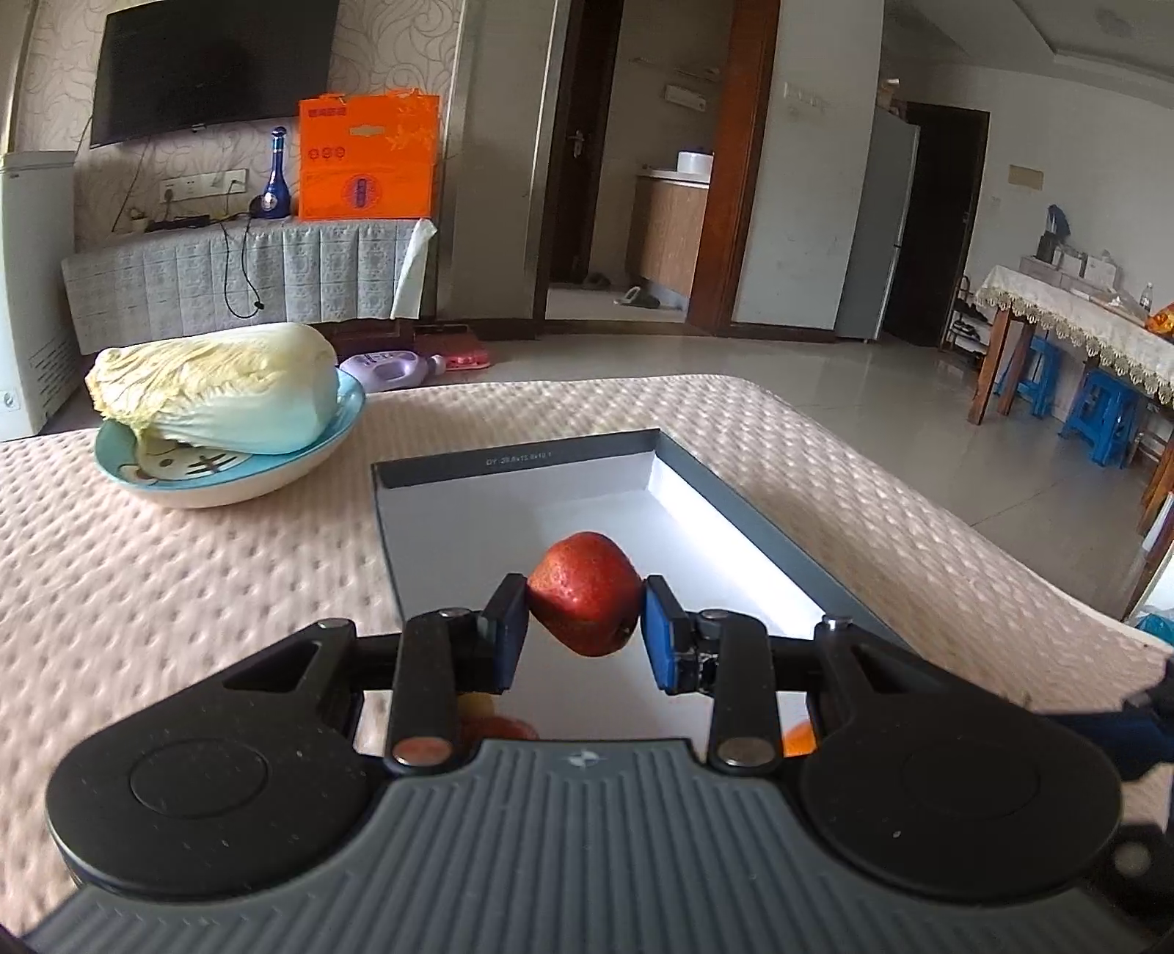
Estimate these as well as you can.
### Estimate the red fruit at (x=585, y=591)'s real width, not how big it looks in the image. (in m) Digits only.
0.032

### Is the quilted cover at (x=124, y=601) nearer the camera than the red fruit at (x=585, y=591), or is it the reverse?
red fruit

